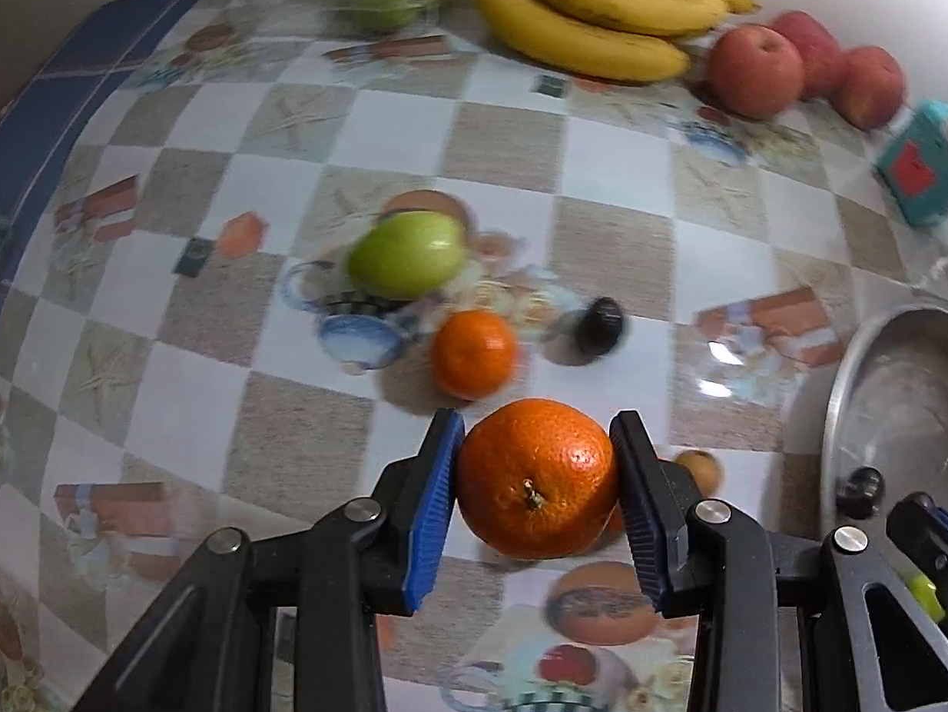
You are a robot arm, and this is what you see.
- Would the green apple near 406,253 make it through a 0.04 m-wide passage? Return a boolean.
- False
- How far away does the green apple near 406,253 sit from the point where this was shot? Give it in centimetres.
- The camera is 19.7 cm from the green apple near 406,253.
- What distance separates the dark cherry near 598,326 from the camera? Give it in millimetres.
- I'd say 206 mm.
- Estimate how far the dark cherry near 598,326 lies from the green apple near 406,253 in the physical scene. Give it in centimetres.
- approx 8.9 cm
